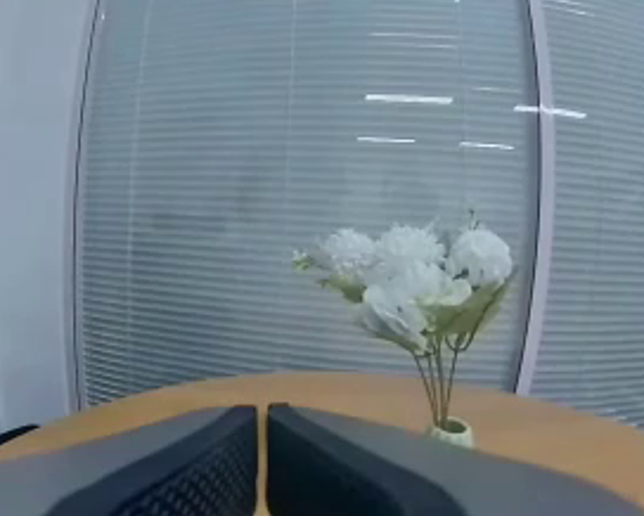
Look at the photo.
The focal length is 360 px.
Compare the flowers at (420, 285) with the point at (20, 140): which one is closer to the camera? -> Going with the flowers at (420, 285).
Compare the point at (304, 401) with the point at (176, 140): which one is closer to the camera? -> Going with the point at (304, 401).
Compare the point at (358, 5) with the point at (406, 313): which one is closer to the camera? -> Going with the point at (406, 313).
